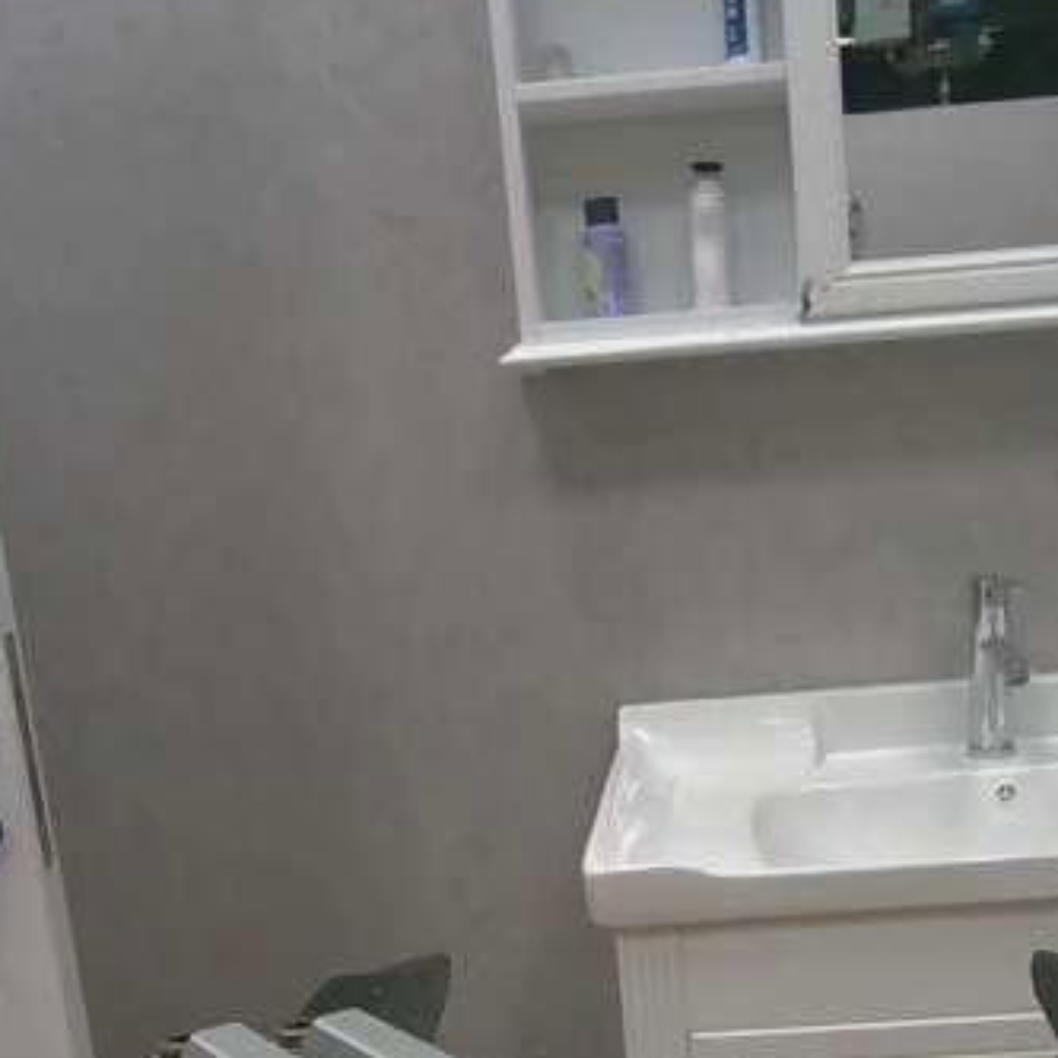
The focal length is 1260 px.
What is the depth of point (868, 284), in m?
1.113
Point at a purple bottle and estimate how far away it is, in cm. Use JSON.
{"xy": [605, 252], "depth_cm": 115.4}
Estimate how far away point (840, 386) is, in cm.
121.8
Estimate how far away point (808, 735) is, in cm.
125.4
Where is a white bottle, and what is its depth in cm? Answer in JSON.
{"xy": [706, 198], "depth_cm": 114.8}
